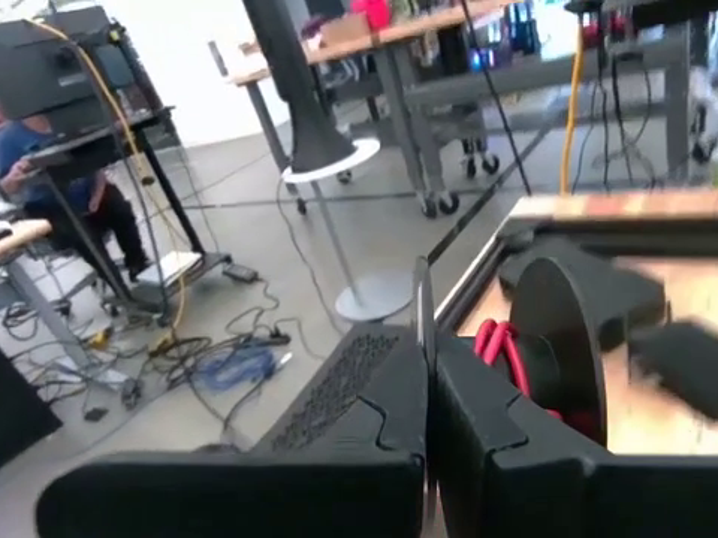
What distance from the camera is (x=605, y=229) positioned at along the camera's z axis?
0.576m

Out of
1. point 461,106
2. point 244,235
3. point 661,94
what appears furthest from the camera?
point 244,235

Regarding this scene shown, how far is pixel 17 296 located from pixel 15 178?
579 millimetres

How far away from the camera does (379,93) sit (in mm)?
3304

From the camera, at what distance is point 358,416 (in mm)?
67

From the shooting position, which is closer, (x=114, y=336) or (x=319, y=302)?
(x=319, y=302)

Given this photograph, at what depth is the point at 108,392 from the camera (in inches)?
85.75

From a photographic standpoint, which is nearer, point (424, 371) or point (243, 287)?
point (424, 371)

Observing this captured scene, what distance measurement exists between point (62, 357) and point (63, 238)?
1.973 feet

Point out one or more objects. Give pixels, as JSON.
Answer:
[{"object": "black ring", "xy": [558, 351]}, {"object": "thin dark strip", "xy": [422, 305]}]

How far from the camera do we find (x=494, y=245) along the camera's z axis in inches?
24.41

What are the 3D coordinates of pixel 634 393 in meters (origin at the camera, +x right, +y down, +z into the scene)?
(0.224, 0.101, 0.379)

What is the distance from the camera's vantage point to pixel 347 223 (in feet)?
9.812

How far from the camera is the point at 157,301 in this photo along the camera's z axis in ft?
8.657

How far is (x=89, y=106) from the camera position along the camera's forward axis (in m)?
2.260

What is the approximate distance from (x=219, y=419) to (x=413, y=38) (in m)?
1.879

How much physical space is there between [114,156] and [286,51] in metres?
1.216

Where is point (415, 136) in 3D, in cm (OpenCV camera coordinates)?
(29.4, -68.8, 251.2)
